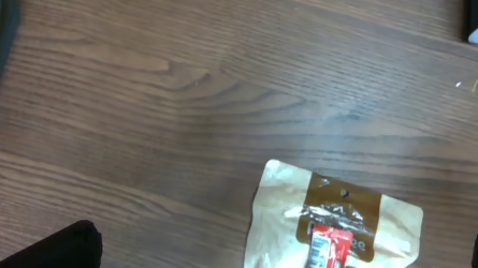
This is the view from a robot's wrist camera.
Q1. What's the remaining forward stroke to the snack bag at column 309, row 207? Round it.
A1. About 18 centimeters, forward only.

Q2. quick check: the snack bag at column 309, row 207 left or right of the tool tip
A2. Right, that's it.

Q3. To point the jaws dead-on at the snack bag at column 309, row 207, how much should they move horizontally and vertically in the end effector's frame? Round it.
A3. The gripper should go 2 centimeters to the right and 14 centimeters down.

